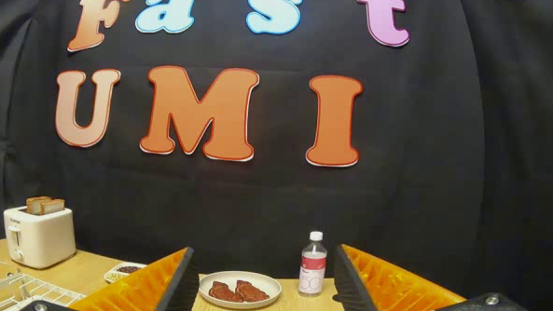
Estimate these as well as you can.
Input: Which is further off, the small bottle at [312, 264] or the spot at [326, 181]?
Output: the spot at [326, 181]
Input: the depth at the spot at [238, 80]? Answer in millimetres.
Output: 875 millimetres
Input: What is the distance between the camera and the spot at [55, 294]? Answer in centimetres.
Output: 44 centimetres
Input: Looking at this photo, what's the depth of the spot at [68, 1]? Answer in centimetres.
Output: 90 centimetres
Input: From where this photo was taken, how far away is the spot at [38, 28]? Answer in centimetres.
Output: 86 centimetres
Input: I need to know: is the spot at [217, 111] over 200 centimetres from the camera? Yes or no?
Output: no
